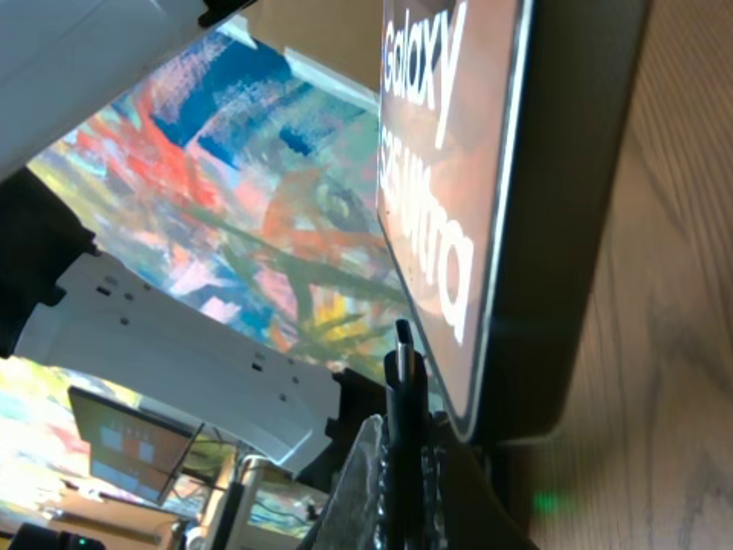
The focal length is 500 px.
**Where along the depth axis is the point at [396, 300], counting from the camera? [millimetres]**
Around 1170mm.

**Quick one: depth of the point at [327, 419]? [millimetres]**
Around 338mm.

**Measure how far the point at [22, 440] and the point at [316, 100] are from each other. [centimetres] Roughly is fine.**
Around 236cm.

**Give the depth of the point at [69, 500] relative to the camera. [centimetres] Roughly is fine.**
Around 290cm.

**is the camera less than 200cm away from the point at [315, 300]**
Yes.

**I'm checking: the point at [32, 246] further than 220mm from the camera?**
Yes.

